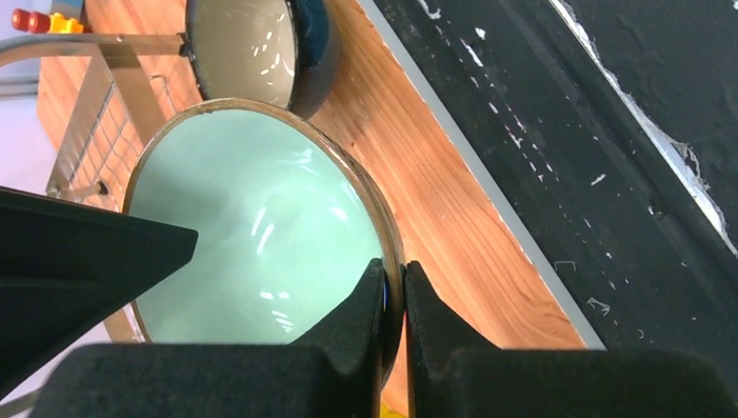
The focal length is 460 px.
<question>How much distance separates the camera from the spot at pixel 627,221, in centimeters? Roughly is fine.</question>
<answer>23 centimeters</answer>
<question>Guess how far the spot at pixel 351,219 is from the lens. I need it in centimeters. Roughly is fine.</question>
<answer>17 centimeters</answer>
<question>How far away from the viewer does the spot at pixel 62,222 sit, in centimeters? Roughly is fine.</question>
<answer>14 centimeters</answer>
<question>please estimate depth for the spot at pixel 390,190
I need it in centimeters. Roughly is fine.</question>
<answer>33 centimeters</answer>
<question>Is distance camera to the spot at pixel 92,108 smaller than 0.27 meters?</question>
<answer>no</answer>
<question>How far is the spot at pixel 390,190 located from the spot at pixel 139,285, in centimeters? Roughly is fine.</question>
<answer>20 centimeters</answer>
